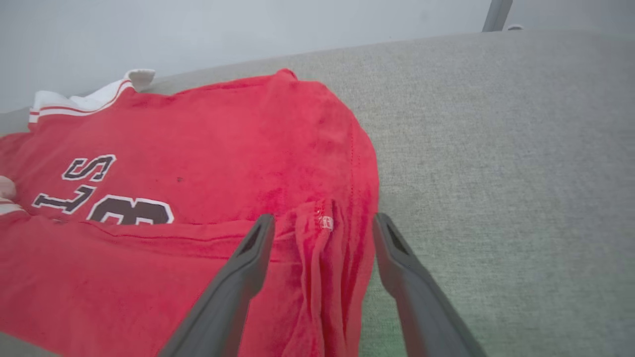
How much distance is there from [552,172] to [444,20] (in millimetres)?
379

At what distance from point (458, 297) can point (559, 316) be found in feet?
0.155

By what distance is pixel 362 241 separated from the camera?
142mm

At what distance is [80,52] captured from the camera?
461 mm

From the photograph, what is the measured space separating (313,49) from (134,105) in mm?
319

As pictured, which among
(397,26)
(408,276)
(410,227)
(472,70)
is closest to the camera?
(408,276)

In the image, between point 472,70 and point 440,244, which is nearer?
point 440,244

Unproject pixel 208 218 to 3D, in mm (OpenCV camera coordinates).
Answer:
(-71, 28, 163)

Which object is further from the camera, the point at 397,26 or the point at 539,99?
the point at 397,26

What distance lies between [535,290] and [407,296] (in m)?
0.103

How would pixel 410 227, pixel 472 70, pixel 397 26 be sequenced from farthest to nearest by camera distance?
pixel 397 26 → pixel 472 70 → pixel 410 227

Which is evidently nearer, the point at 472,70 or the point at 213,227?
the point at 213,227

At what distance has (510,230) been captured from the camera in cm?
13.8

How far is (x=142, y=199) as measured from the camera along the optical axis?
0.184 meters

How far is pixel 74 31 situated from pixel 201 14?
0.823 ft

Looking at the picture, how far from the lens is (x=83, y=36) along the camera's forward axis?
1.434ft

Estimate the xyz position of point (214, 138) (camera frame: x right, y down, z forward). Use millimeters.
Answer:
(-87, -33, 211)

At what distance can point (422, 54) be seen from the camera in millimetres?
257

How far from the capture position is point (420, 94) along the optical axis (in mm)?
215

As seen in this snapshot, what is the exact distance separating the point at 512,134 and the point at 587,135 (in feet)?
0.180

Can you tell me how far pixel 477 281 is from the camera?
12.7 cm

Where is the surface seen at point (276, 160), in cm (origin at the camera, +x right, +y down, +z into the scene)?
(-2.8, -1.2, 17.4)

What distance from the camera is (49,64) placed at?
18.91 inches
